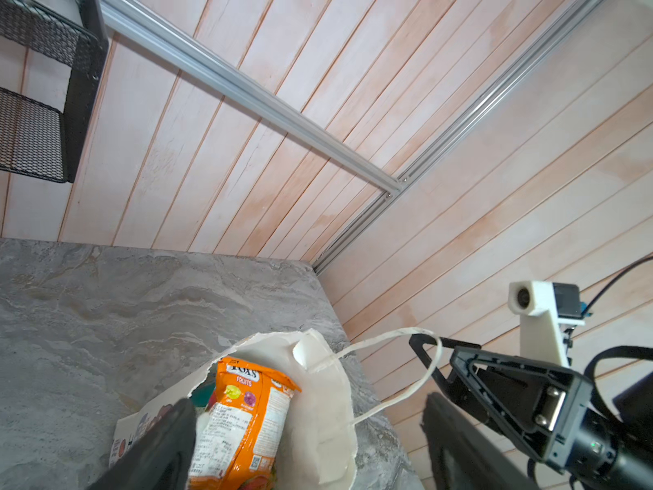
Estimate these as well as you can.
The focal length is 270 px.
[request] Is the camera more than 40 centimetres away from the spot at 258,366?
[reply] no
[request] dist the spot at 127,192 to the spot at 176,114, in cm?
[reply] 15.4 centimetres
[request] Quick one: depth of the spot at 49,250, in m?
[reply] 0.418 metres
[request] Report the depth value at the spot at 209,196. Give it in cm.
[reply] 53.3 centimetres
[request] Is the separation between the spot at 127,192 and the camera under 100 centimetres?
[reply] yes
